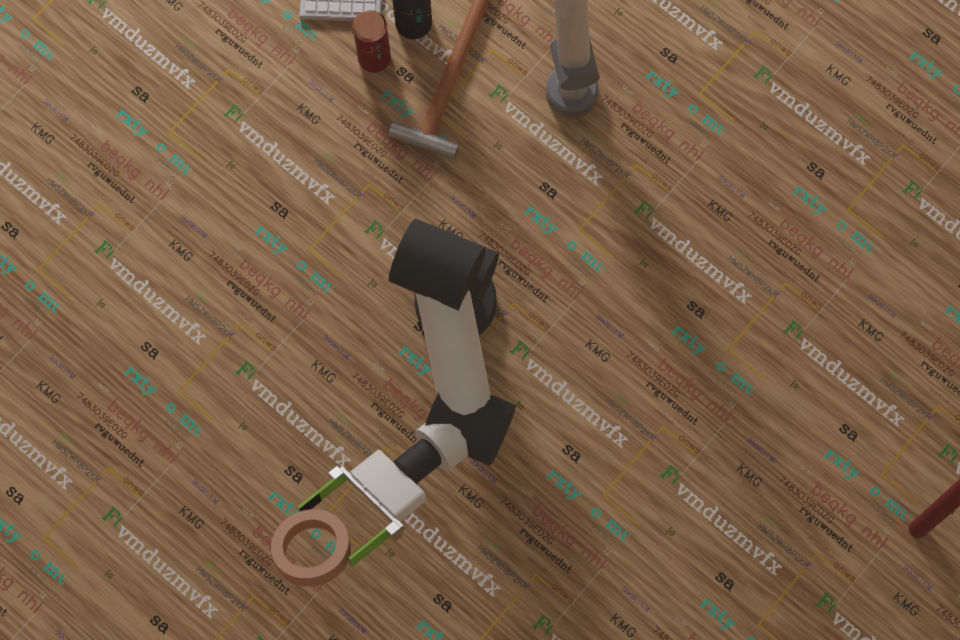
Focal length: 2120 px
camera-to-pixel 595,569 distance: 3.17 meters
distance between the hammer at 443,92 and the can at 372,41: 0.16 meters
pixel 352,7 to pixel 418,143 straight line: 0.26 meters
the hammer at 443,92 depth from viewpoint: 3.34 meters
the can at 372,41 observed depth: 3.25 meters
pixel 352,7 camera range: 3.39 meters
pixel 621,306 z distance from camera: 3.27 meters
